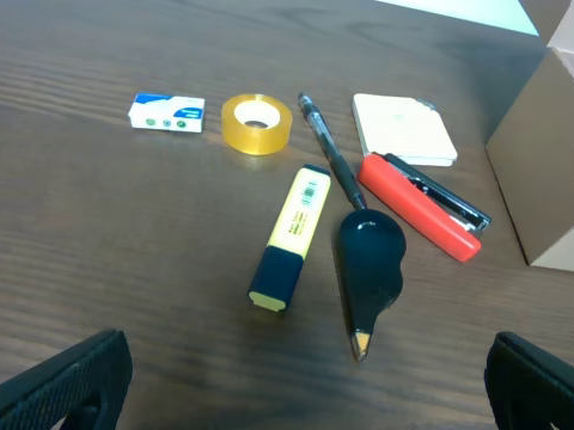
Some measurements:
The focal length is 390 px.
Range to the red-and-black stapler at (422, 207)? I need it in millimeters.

about 272 mm

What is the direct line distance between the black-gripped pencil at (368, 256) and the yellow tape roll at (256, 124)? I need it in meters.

about 0.144 m

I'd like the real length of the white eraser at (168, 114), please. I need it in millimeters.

about 54 mm

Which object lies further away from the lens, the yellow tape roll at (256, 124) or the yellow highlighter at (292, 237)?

the yellow tape roll

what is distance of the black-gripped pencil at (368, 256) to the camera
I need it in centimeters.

about 24.4 cm

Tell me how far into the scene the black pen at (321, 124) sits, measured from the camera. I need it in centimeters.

about 32.4 cm

